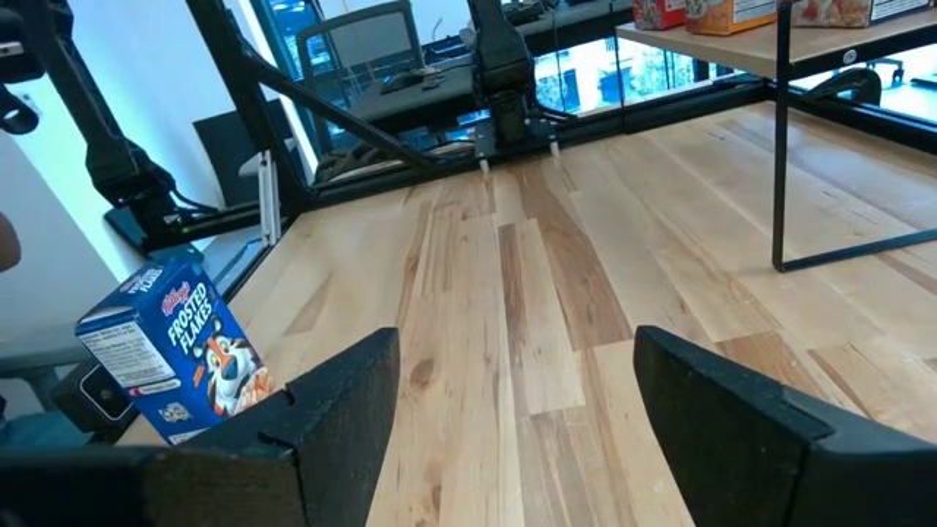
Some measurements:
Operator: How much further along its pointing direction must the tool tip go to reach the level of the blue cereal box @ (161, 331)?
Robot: I'd say 154 millimeters.
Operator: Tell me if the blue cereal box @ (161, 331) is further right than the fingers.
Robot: nope
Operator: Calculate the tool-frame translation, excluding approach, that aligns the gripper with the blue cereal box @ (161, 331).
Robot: Move the gripper 201 millimeters to the left and 82 millimeters down.
